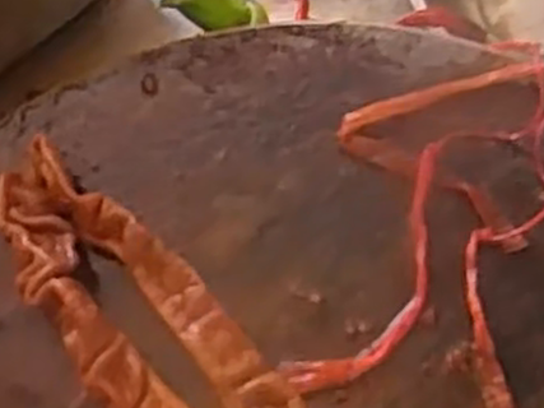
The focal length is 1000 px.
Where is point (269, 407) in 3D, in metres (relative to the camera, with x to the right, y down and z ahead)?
(-0.001, 0.082, 0.405)

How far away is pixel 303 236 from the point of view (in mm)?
440

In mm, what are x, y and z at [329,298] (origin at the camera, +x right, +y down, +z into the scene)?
(25, 41, 427)

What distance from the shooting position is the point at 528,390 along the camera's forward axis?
1.326 ft

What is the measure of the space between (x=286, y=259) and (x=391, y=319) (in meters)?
0.054

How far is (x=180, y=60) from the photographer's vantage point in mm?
486

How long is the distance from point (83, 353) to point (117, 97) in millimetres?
132

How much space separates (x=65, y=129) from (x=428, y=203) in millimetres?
172

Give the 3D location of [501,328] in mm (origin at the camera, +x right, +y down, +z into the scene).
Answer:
(96, 52, 414)

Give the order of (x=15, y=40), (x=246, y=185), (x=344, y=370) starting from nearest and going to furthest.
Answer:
1. (x=344, y=370)
2. (x=246, y=185)
3. (x=15, y=40)

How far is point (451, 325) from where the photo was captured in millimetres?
416

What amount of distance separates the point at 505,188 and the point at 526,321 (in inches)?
2.39

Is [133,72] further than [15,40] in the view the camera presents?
No

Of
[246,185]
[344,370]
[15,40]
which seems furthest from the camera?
[15,40]

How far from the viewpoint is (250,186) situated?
1.490 ft

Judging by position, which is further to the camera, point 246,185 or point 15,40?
point 15,40

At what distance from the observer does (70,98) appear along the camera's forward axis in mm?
481

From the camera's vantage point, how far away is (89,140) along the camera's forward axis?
18.37 inches

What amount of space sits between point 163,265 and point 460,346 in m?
0.129

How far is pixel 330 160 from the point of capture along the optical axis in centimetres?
45.3

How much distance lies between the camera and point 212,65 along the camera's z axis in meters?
0.483

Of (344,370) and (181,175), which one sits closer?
(344,370)
